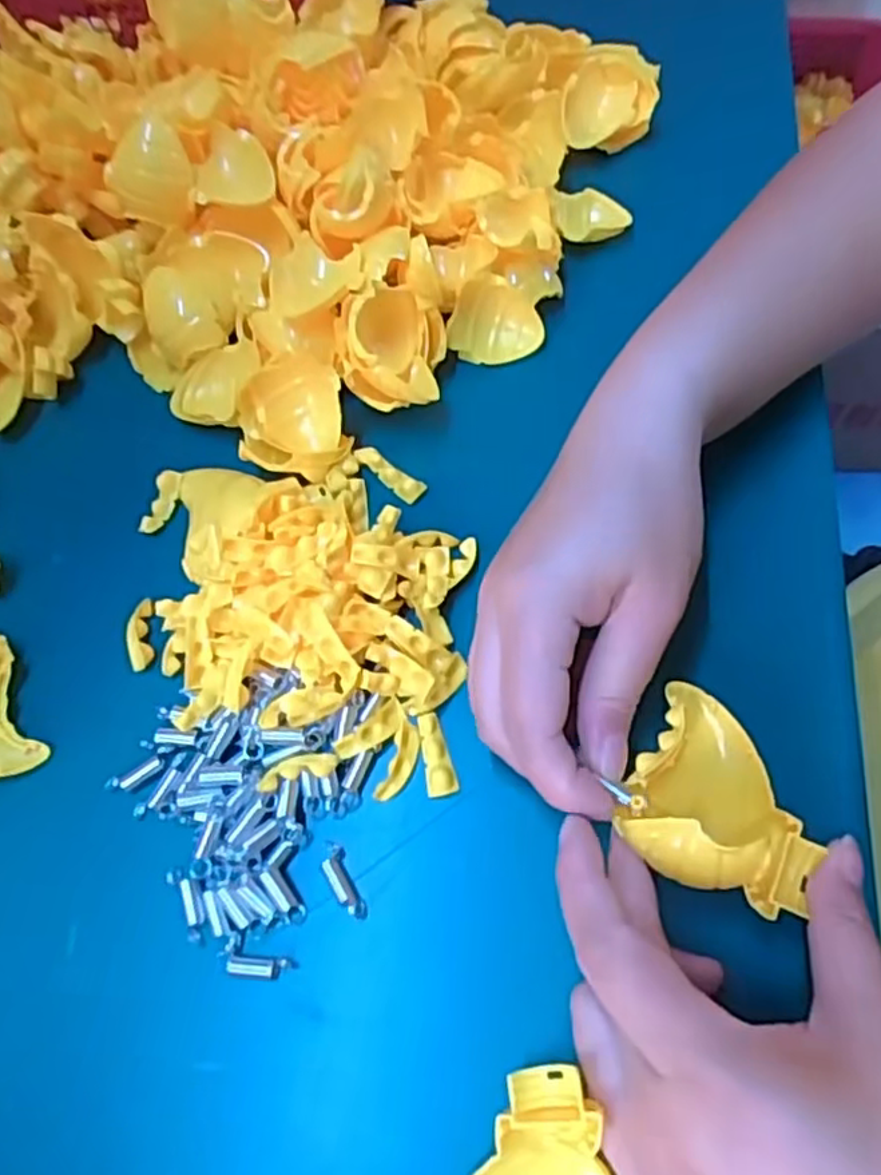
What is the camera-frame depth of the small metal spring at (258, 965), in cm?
26.7
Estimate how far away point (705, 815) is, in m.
0.251
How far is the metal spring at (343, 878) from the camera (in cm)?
27.9
